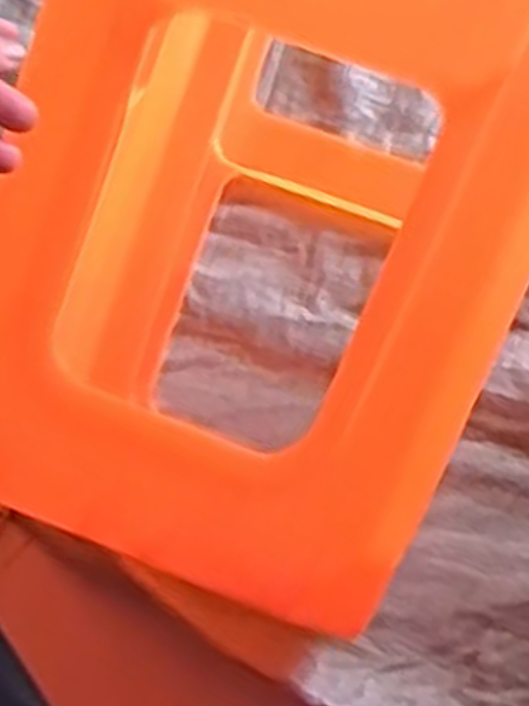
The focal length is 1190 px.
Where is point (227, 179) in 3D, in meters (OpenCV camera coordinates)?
(-0.032, -0.148, 1.007)

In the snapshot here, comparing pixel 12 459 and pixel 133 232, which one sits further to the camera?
pixel 133 232

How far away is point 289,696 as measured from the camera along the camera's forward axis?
887mm

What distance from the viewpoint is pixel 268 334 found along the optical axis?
3.228 feet

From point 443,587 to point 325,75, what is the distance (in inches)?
17.38

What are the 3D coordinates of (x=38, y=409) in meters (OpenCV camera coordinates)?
(-0.122, 0.030, 0.654)

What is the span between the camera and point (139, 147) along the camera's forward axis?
987 millimetres

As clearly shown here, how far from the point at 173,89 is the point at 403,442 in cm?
47.0

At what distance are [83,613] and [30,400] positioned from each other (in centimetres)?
32.4

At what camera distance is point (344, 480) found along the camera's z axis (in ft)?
2.14

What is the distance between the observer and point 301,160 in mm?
1021

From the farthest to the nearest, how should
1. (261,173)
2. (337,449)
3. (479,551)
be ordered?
(261,173) > (479,551) > (337,449)

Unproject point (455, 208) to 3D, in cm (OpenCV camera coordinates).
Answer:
(10.5, -7.9, 64.8)

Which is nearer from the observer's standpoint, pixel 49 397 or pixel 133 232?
pixel 49 397

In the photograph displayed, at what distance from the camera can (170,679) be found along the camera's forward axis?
905 millimetres

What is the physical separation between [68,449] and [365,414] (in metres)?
0.16

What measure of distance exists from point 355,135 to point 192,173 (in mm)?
147

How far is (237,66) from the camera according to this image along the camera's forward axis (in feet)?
3.36

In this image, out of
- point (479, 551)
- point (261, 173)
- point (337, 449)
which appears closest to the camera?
point (337, 449)

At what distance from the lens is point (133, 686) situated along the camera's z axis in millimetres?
907

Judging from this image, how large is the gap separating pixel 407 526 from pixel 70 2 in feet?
1.17

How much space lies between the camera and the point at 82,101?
2.227 feet

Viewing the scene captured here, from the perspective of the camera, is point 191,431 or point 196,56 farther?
point 196,56
